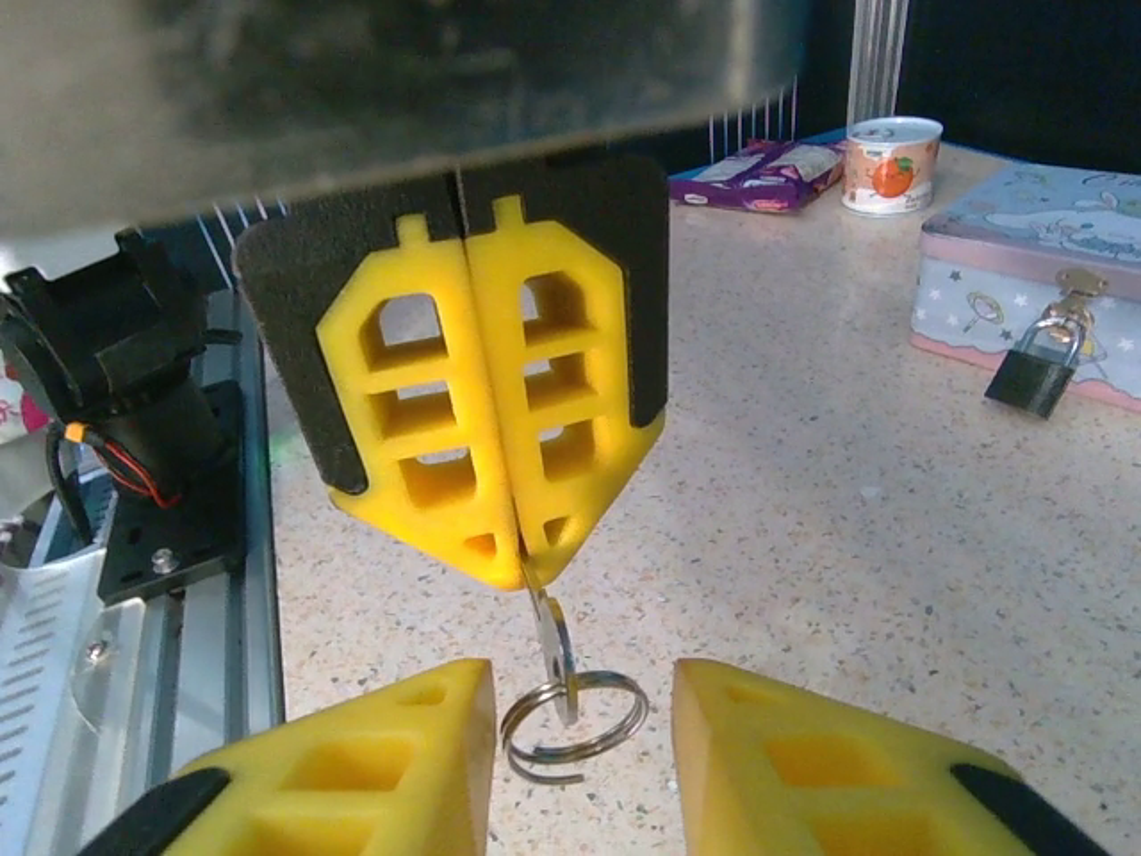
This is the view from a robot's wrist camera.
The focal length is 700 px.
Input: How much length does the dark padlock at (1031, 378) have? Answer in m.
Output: About 0.052m.
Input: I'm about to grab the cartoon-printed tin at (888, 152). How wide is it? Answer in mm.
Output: My estimate is 69mm.
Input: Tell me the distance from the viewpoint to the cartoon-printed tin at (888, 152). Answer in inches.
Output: Its depth is about 22.3in.
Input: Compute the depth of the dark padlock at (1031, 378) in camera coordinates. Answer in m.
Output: Its depth is about 0.359m.
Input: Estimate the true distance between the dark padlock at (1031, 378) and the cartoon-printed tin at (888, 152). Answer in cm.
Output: Straight line: 29.0cm.
